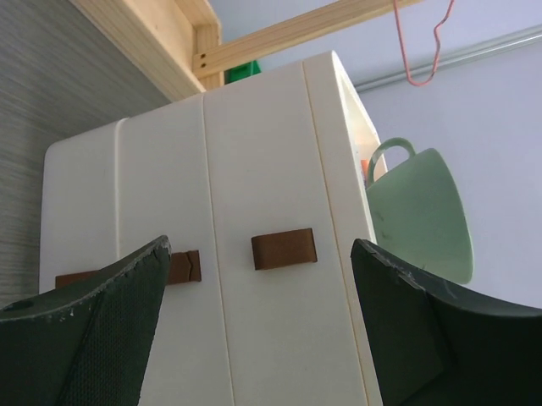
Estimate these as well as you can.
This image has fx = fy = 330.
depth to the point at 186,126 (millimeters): 242
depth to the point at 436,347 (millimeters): 78
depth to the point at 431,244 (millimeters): 201
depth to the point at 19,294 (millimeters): 237
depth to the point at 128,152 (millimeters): 252
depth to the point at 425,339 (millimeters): 83
